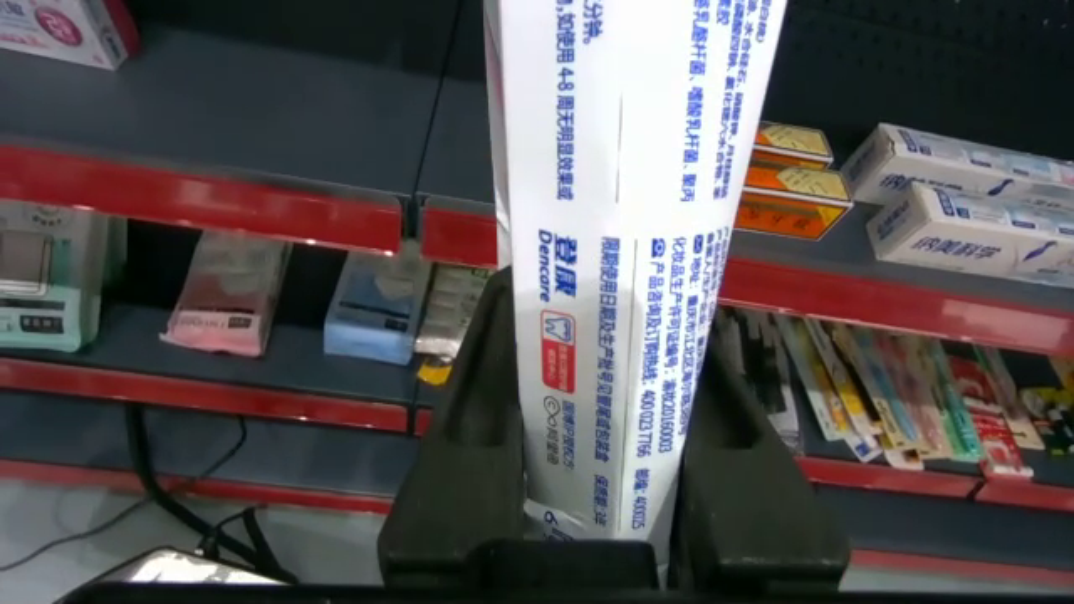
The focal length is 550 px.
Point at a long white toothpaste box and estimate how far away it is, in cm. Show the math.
Pixel: (975, 234)
Edge pixels: (968, 272), (979, 194)
Size in the image = sqrt((979 - 968)^2 + (272 - 194)^2) = 79 px
Real size ≈ 6.3 cm
Distance from the camera = focal length * real size / size in the image = 550 * 6.3 / 79 = 43.9 cm
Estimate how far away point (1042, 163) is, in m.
0.465
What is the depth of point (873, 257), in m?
0.437
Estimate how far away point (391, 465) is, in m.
1.075
